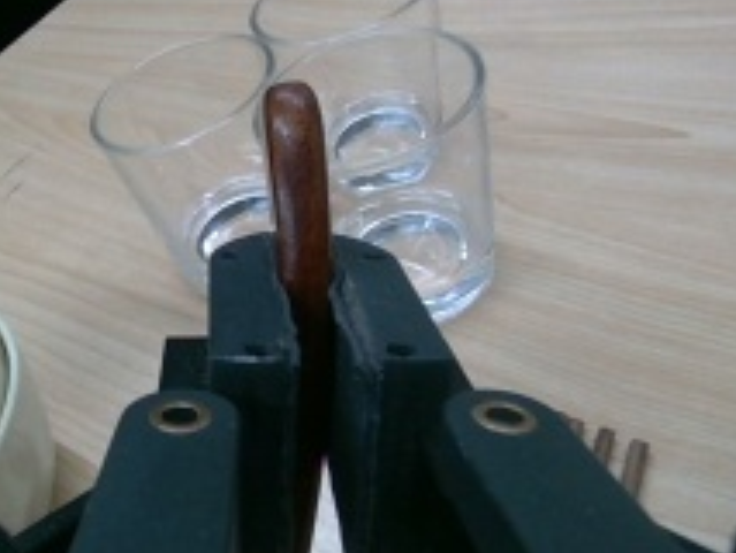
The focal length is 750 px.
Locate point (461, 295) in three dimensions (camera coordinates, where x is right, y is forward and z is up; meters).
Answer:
(0.031, 0.275, -0.007)

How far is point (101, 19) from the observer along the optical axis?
54.2 centimetres

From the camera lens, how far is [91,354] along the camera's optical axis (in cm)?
30.4

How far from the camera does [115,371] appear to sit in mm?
296

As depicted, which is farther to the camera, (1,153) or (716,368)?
(1,153)

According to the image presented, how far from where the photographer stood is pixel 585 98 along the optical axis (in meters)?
0.345

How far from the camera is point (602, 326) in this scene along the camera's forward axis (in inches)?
10.41

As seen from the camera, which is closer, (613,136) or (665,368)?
(665,368)

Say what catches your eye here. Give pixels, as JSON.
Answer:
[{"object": "spoon handle", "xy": [295, 160]}]

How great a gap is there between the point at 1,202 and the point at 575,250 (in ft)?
1.004

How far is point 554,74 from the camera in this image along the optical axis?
1.187ft

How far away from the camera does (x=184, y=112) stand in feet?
0.993

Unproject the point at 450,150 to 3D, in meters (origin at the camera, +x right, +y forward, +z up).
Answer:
(0.023, 0.226, 0.037)

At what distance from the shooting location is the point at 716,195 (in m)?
0.292

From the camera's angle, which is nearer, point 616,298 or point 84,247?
point 616,298

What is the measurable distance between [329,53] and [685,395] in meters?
0.156

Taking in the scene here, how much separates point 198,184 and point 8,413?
0.101 metres
